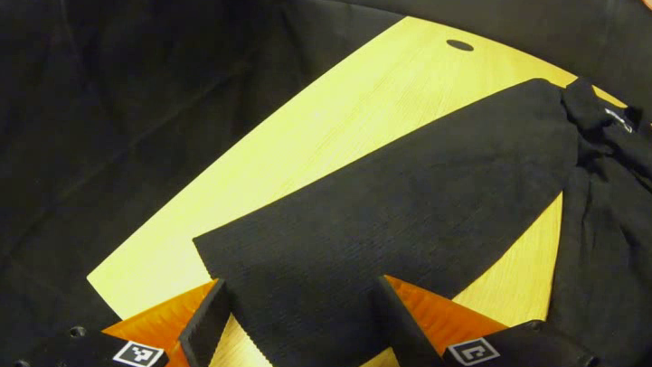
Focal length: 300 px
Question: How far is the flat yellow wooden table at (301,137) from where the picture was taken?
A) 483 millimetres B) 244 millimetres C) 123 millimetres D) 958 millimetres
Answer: B

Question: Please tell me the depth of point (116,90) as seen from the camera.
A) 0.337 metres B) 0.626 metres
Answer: A

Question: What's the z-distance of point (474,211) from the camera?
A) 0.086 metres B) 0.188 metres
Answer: B

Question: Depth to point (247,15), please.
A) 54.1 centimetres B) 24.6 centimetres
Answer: A

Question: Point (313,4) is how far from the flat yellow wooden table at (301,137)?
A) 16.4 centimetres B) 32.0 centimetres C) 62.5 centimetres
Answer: C

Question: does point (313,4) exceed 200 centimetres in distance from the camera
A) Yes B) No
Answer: B

